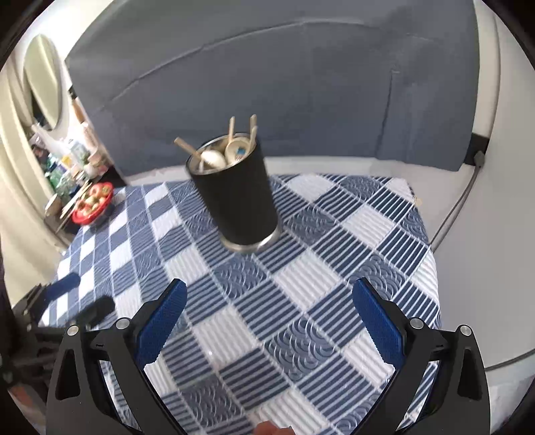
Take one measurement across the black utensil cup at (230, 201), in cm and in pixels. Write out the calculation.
Physical size ~ 9.9 cm
Endpoints: (207, 209), (270, 190)
Size in the image = sqrt((270 - 207)**2 + (209 - 190)**2) = 66 px
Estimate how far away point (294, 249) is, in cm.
34.8
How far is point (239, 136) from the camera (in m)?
0.309
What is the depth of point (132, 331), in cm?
6.3
